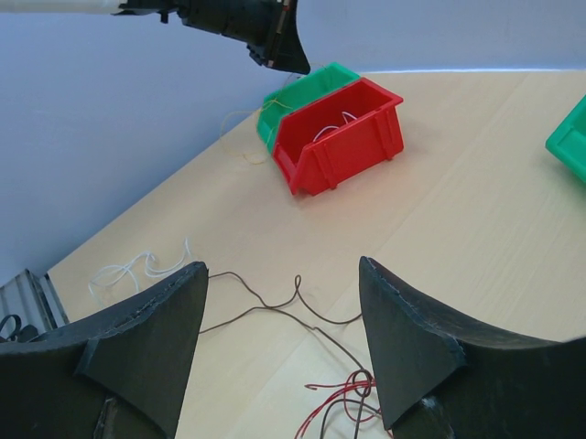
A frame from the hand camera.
How wide should I open the fingers to get around the red plastic bin near [314, 165]?
a. 7 inches b. 4 inches
a
Say how far the red plastic bin near [314, 165] is from the green bin near [330, 78].
a. 17 inches b. 10 inches c. 30 inches
b
Camera-to-green bin near [330, 78] range?
a. 44 inches b. 25 inches c. 8 inches d. 14 inches
b
Depth to the red plastic bin near [314, 165], please.
a. 7 inches b. 11 inches c. 4 inches d. 18 inches
d
